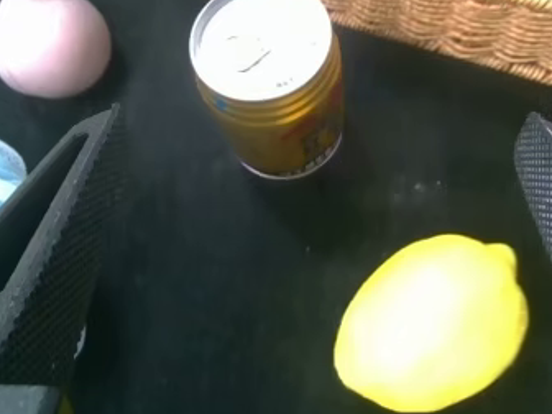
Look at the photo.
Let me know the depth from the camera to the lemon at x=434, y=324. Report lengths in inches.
8.1
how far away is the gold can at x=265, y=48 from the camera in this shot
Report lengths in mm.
221
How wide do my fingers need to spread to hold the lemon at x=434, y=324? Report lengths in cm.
7.3
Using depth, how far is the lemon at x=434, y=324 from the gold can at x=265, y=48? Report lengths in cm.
12.9
